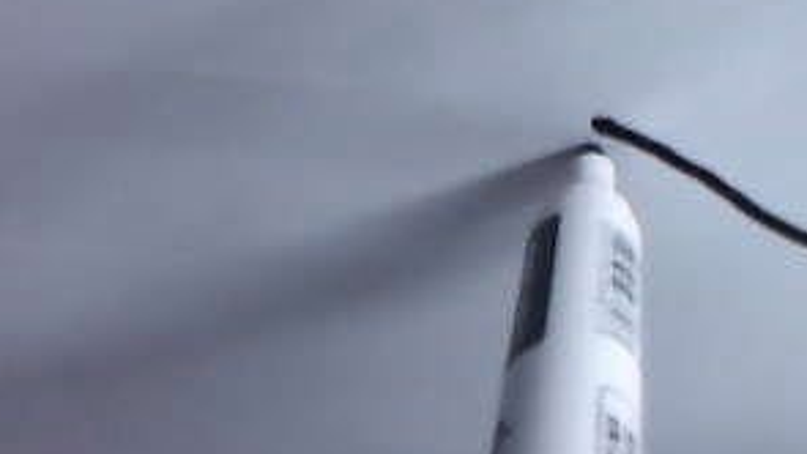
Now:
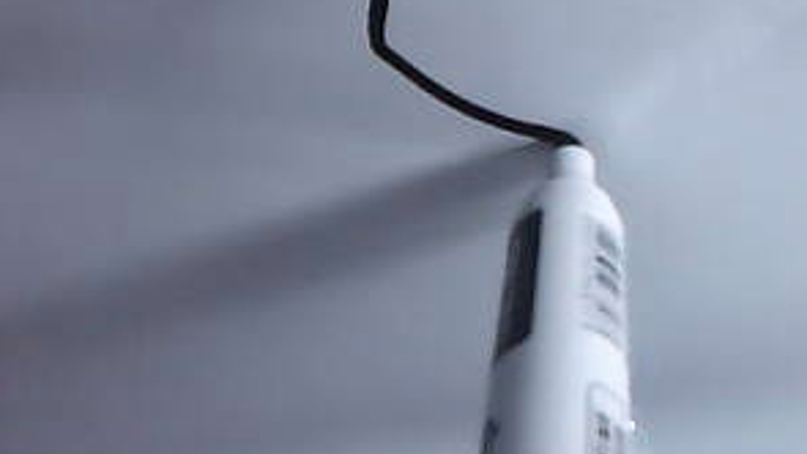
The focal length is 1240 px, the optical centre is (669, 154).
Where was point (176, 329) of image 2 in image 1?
out of view
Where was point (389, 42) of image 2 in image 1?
hidden
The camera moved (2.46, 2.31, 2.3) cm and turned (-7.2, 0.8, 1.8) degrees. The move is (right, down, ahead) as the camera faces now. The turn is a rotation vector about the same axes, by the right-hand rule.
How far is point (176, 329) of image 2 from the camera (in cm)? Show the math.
Match in image 1: out of view, so can't triangulate
Depth by eye ≈ 25.8 cm
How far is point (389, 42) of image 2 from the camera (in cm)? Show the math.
Match in image 1: hidden, so can't triangulate
Depth by eye ≈ 18.9 cm
